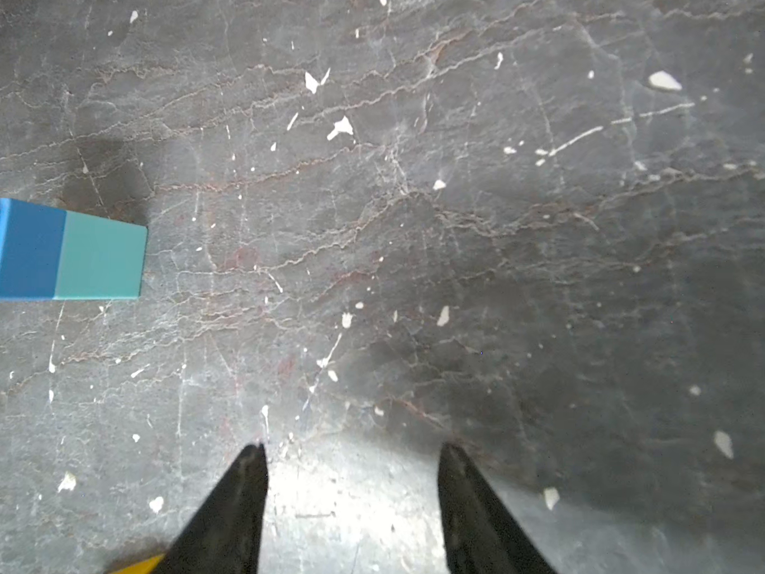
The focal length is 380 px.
TCP delta to the small green square brick at column 102, row 257 (inches) = left 4.2, then up 0.6, then forward 2.9
